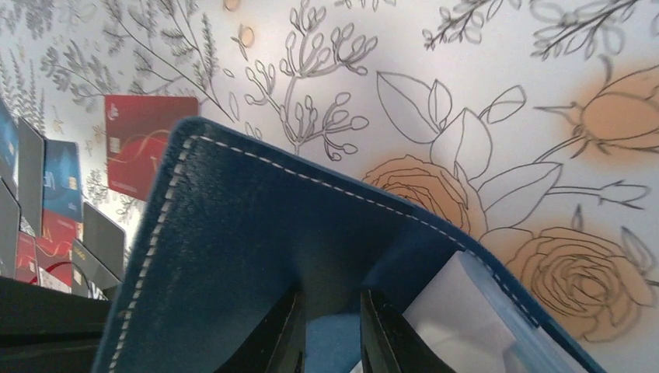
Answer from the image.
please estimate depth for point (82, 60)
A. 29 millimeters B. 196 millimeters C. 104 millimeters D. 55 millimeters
B. 196 millimeters
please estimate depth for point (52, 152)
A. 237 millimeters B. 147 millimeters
A. 237 millimeters
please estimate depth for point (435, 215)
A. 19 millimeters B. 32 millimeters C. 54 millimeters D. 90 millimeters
D. 90 millimeters
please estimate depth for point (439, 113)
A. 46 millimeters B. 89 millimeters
B. 89 millimeters
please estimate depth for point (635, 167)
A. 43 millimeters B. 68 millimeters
B. 68 millimeters
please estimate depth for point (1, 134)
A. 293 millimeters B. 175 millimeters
A. 293 millimeters
